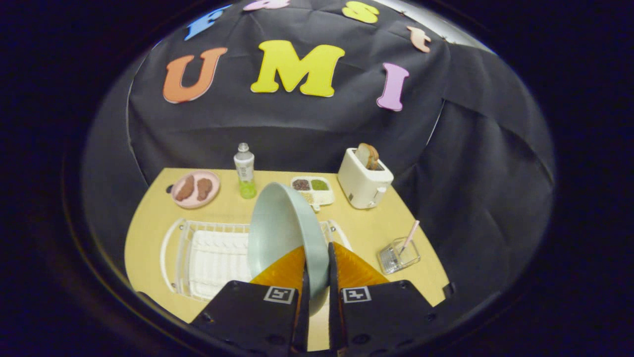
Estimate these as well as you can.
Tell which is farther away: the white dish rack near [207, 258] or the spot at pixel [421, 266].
Looks like the spot at pixel [421, 266].
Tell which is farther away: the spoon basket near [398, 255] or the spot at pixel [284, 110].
Looks like the spot at pixel [284, 110].
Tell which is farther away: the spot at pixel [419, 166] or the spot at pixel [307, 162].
Looks like the spot at pixel [419, 166].
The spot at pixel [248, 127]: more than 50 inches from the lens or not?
nope
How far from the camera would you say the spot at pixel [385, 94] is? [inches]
Maybe 23.8 inches.
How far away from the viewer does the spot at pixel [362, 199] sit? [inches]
Close to 21.7 inches.
